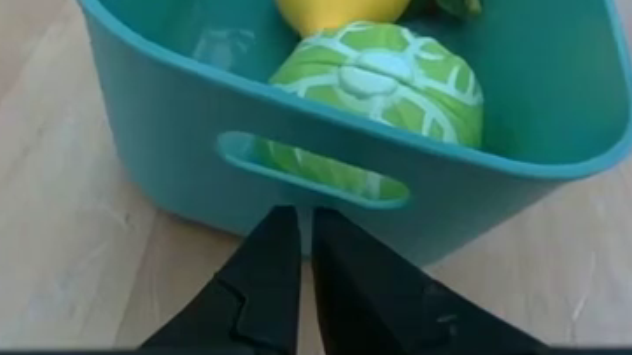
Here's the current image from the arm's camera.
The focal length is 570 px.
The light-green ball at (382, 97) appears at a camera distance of 4.5 inches.
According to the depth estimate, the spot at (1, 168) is 5.0 inches from the camera.
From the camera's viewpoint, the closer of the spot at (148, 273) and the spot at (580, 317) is the spot at (148, 273).
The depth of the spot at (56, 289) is 4.5 inches.
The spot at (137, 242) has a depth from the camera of 5.0 inches.
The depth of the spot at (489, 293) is 5.8 inches.
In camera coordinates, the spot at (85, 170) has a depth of 5.2 inches.
